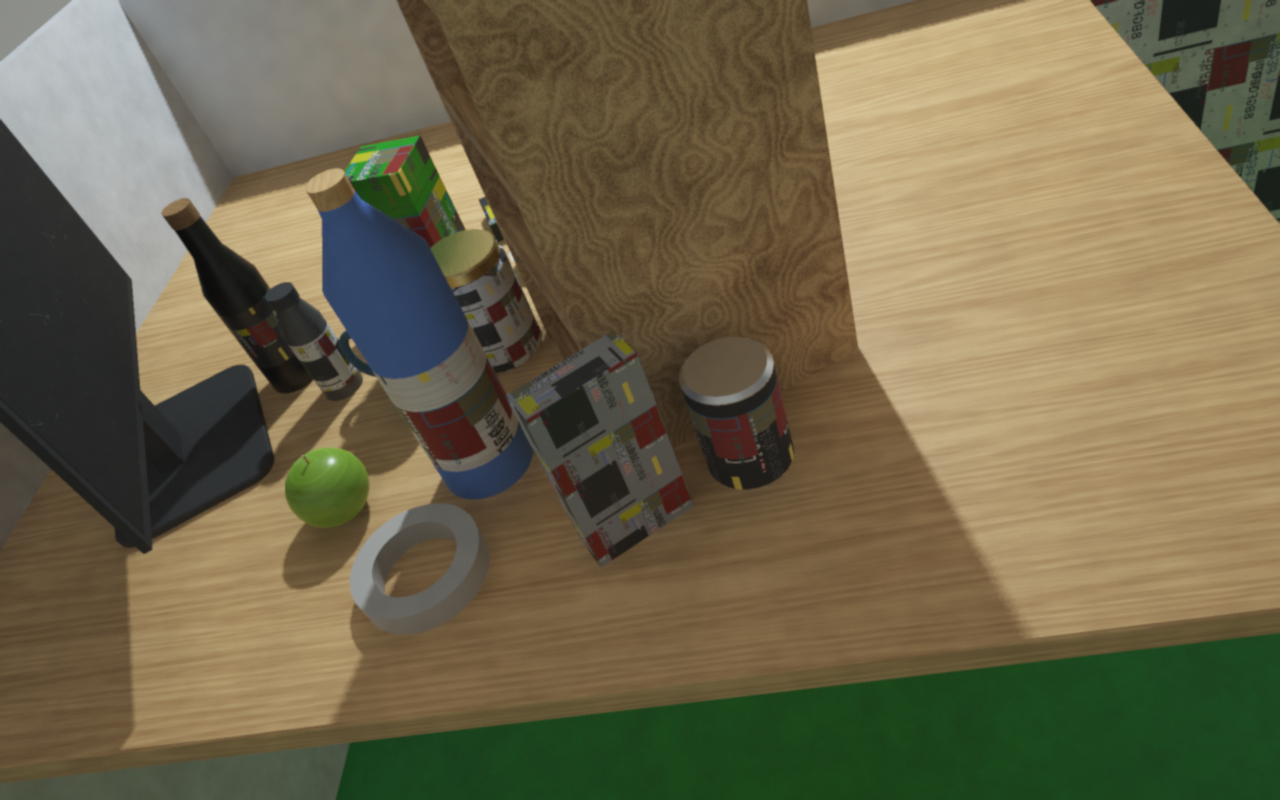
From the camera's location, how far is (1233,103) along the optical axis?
162.1cm

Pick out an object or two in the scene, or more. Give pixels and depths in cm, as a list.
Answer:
- bottle (417,341): 71.2 cm
- monitor (97,379): 84.4 cm

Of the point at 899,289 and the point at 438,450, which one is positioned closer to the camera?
the point at 438,450

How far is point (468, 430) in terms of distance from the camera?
2.558ft

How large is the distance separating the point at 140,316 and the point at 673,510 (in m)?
0.878

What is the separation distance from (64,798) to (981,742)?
1.123 metres

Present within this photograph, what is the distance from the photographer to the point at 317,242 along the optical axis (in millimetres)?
1271

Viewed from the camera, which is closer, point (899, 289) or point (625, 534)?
point (625, 534)

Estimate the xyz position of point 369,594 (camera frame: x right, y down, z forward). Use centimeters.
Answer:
(-22.2, 16.0, 75.9)

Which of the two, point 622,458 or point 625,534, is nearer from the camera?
point 622,458

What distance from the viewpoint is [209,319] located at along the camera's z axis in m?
1.201

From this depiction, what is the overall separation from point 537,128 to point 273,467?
20.87 inches

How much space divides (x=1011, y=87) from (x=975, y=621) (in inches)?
28.02

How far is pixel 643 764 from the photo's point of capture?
137.4 cm

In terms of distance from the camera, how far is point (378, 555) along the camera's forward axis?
2.590 feet

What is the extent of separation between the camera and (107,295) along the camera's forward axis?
100.1cm

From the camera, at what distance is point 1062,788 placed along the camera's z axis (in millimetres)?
1198

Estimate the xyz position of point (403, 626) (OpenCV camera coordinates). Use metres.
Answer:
(-0.190, 0.182, 0.741)
